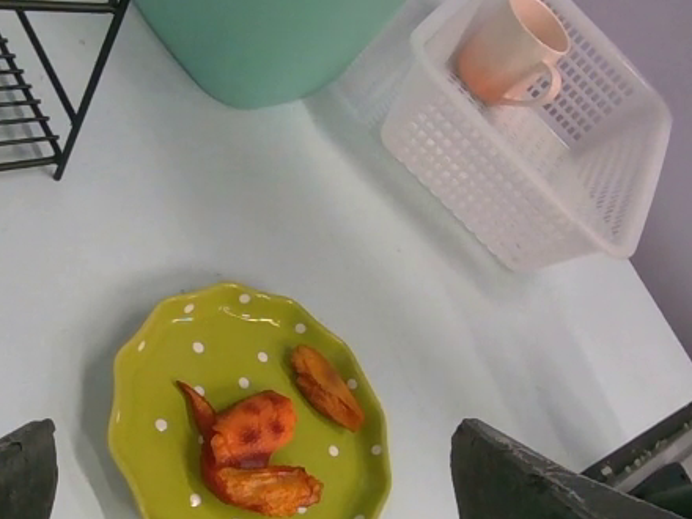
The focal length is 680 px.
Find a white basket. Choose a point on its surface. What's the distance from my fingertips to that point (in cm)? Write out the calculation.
Where the fingertips would meet: at (252, 434), depth ≈ 14.9 cm
White basket: at (590, 156), depth ≈ 78.6 cm
Ahead = object depth - fingertip depth = 78.6 - 14.9 = 63.7 cm
Right of the fingertips ≈ 38.8 cm
Down from the fingertips ≈ -24.2 cm
Straight-line distance = √(ahead² + right² + down²) = √(63.7² + 38.8² + (-24.2)²) = 78.4 cm
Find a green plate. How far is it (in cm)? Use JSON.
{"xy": [219, 334], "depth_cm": 44.7}
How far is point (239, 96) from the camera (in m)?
0.545
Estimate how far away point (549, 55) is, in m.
0.690
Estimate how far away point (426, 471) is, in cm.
49.9
